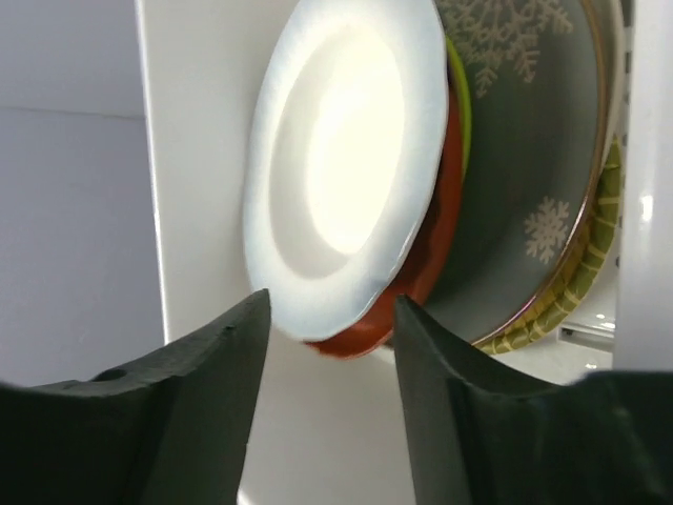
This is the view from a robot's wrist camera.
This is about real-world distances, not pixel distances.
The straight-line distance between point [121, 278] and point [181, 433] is 29.9 in.
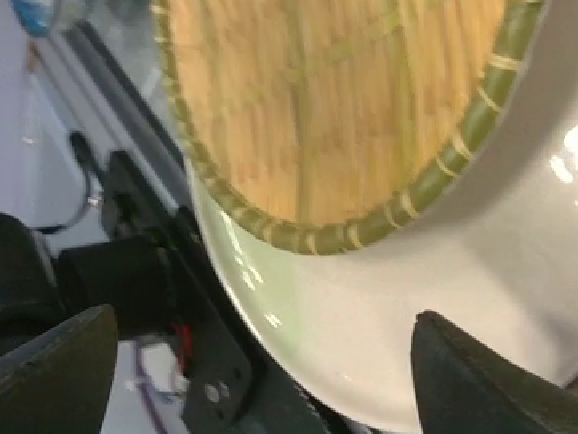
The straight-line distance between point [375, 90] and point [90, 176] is 11.9 in.
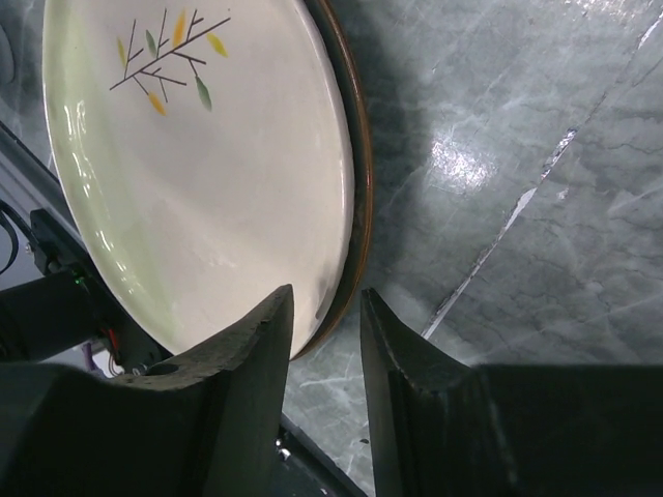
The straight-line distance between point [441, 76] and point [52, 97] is 8.6 in.
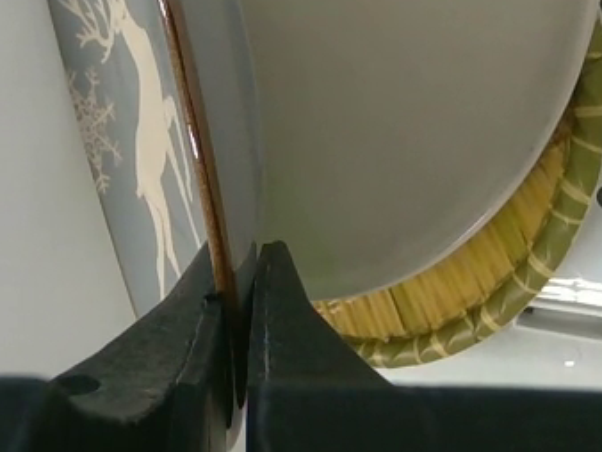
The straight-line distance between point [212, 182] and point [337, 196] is 4.0 in.
